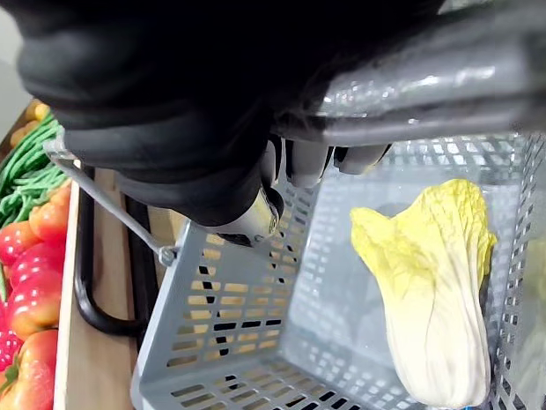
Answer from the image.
<question>Which one's nearer, the spot at pixel (x=423, y=220) or the spot at pixel (x=350, y=261)?
1: the spot at pixel (x=350, y=261)
2: the spot at pixel (x=423, y=220)</question>
<answer>2</answer>
<question>At what distance from the camera does the pale yellow cabbage at (x=432, y=286) appear?
1: 199.2 centimetres
2: 97.1 centimetres
3: 23.1 centimetres
4: 47.4 centimetres</question>
<answer>3</answer>
<question>Which of the spot at pixel (x=388, y=294) and the spot at pixel (x=290, y=284) is at the front, depth-wise?
1: the spot at pixel (x=388, y=294)
2: the spot at pixel (x=290, y=284)</question>
<answer>1</answer>
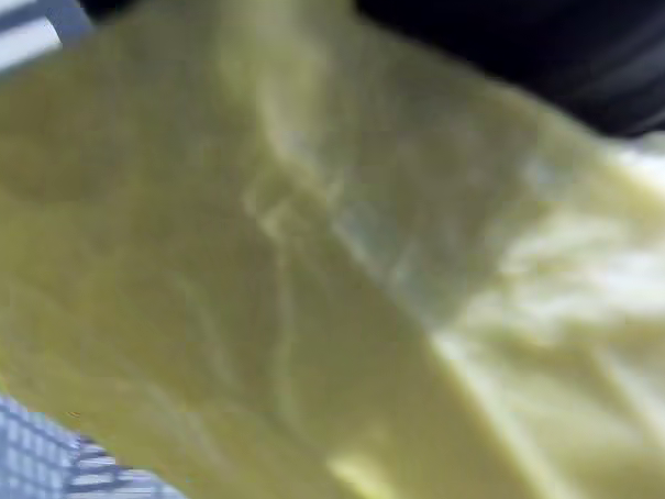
<question>At what distance from the camera does the spot at pixel (x=461, y=366) appear?
1: 26.8 centimetres
2: 13.0 centimetres
3: 55.2 centimetres
4: 6.3 centimetres</question>
<answer>2</answer>
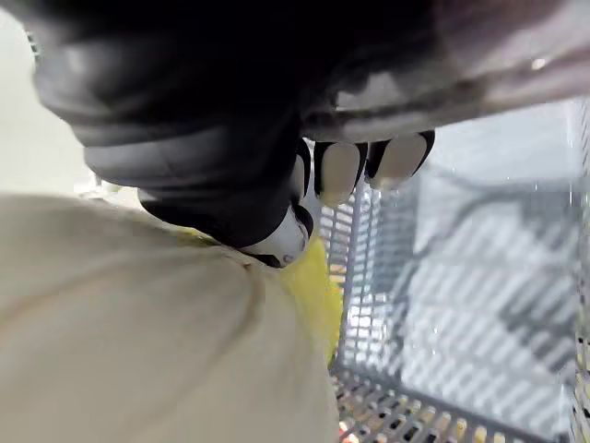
<question>At what distance from the camera does the spot at pixel (x=178, y=333) appear?
1: 5.4 centimetres
2: 3.9 centimetres
3: 7.6 centimetres</question>
<answer>3</answer>
